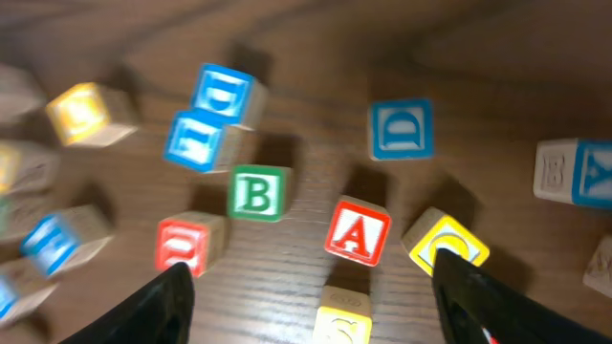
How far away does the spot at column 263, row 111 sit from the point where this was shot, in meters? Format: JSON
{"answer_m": 0.204}
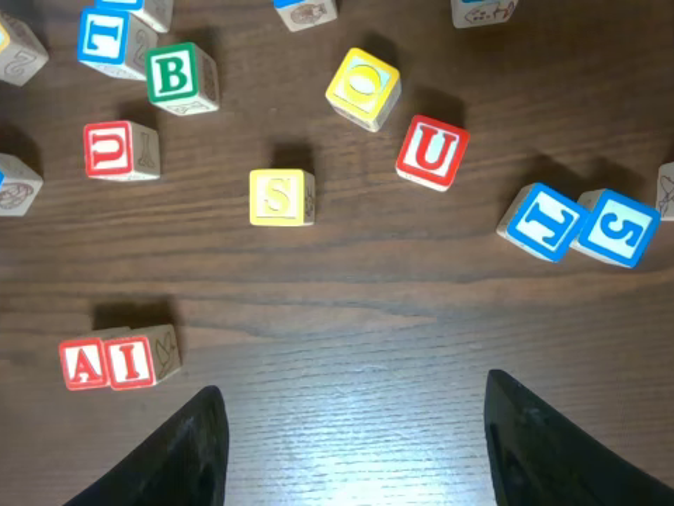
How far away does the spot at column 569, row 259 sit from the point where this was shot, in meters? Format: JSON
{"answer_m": 0.253}
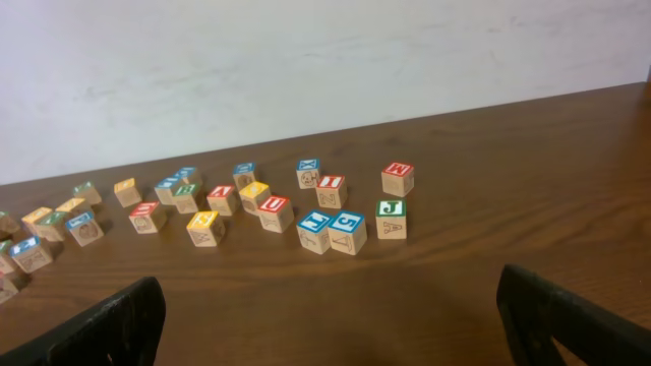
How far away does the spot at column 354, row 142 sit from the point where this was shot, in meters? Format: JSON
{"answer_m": 0.562}
